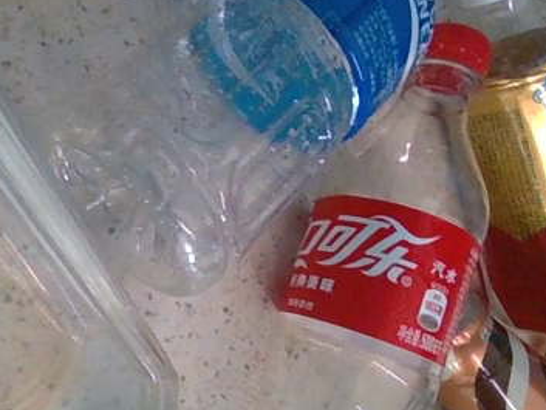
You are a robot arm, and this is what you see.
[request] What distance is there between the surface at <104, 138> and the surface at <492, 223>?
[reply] 21.8 cm
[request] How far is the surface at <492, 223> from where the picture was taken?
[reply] 30.4 cm
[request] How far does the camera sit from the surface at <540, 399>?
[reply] 28.0 cm
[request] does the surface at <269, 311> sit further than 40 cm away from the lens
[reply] no
